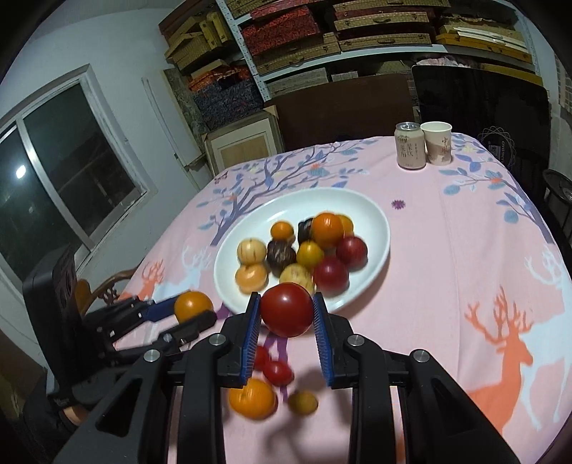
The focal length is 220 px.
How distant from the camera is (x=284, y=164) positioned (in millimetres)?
604

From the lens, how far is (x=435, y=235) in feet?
0.857

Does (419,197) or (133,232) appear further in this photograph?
(133,232)

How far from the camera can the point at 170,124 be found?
4.204ft

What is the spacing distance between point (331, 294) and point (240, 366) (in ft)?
0.622

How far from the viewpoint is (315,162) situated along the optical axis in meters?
0.545

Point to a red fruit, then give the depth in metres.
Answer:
[286, 309], 0.110 metres

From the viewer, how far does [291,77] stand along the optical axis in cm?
108.5

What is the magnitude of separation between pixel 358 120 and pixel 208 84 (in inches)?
45.00

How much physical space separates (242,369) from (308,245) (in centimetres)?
21.6

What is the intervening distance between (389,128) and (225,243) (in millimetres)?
1196

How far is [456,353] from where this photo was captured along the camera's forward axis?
0.147 m

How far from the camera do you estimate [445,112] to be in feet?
2.550

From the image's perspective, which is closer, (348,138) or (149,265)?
(149,265)

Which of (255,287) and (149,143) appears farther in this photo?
(149,143)

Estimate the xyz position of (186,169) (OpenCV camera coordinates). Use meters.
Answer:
(-0.773, -0.570, 1.489)

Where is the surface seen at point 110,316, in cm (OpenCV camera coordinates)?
(-16.9, 7.0, 15.1)

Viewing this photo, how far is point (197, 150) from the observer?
5.061 ft
